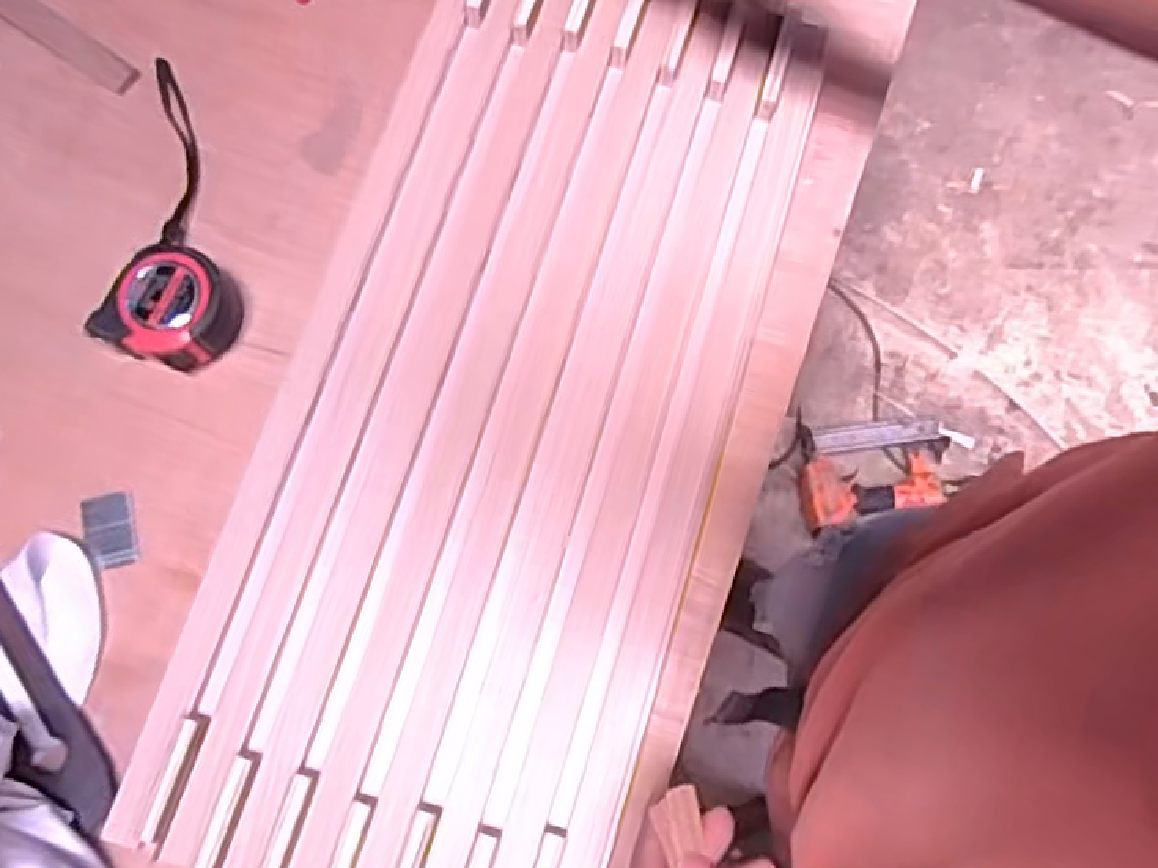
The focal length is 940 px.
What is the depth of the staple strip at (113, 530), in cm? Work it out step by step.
Opposite edges: (109, 492), (109, 569)
Real span ≈ 4.4 cm
Apparent span = 569 - 492 = 77 px
Distance = focal length · real span / apparent span = 940 · 4.4 / 77 = 53.7 cm
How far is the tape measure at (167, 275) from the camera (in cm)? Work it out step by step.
Opposite edges: (165, 59), (90, 336)
Real span ≈ 17.3 cm
Apparent span = √((165 - 90)² + (336 - 59)²) = 287 px
Distance = focal length · real span / apparent span = 940 · 17.3 / 287 = 56.7 cm
